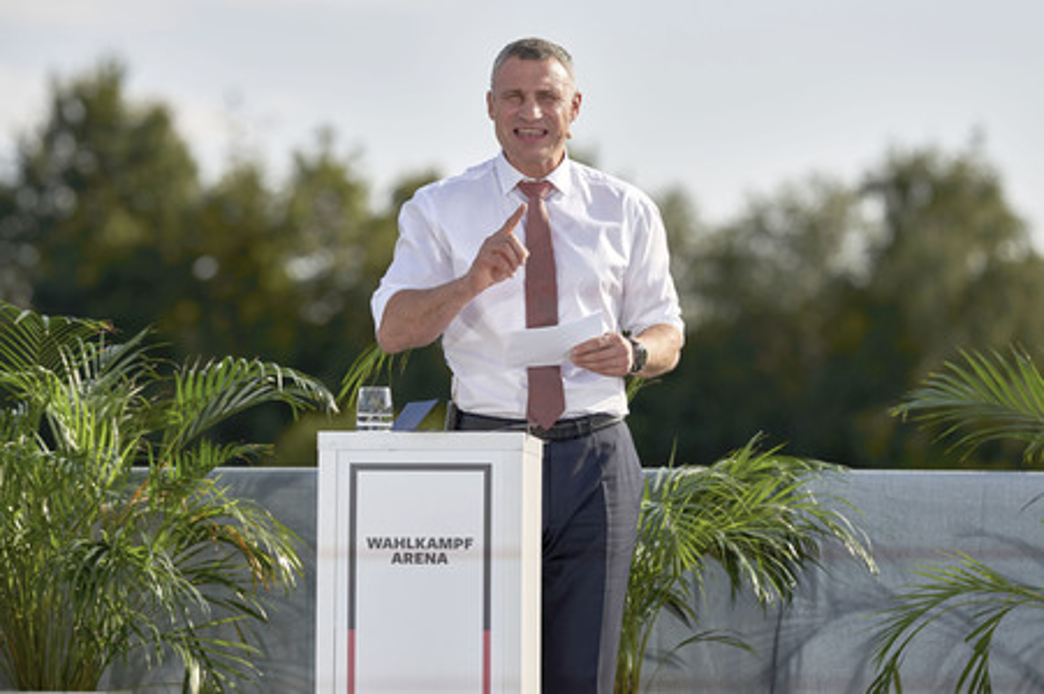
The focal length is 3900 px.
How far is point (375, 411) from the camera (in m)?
7.416
